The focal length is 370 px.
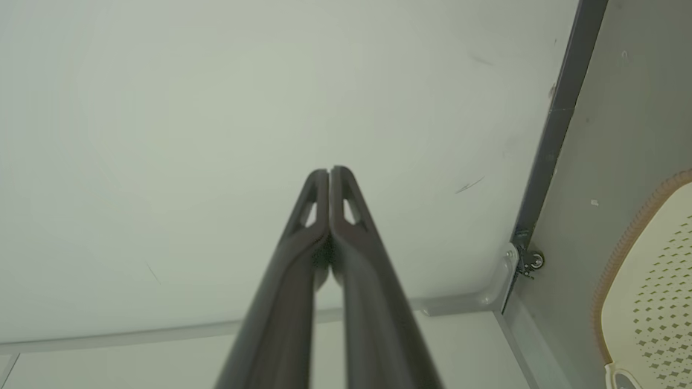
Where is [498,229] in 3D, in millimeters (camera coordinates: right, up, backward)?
(328, -73, -837)

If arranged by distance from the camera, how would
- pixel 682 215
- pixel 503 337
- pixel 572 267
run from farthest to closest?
pixel 503 337 → pixel 572 267 → pixel 682 215

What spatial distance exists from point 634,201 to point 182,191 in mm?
726

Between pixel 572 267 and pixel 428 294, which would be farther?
pixel 428 294

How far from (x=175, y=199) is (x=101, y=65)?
0.265 metres

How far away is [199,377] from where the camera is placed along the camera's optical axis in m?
0.814

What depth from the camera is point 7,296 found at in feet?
2.468

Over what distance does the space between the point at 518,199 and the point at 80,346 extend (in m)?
1.060

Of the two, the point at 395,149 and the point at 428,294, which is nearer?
the point at 395,149

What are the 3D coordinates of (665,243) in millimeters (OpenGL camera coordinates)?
(328, -50, -405)

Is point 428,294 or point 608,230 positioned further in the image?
point 428,294

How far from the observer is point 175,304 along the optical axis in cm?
85.1

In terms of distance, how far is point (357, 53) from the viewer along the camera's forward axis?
54.0cm

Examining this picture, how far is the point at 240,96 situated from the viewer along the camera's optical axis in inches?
21.78

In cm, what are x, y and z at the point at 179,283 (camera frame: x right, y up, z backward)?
(-37.0, -19.9, -80.7)

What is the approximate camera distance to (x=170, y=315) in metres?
0.871

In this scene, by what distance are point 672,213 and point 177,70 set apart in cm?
61.1

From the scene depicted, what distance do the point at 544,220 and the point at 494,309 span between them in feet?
0.812

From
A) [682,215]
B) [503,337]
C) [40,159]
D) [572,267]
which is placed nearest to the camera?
[682,215]

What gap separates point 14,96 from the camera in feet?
1.621

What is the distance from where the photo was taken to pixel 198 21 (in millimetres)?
474

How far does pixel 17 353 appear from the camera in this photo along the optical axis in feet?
2.708

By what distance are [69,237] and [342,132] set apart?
0.572 m
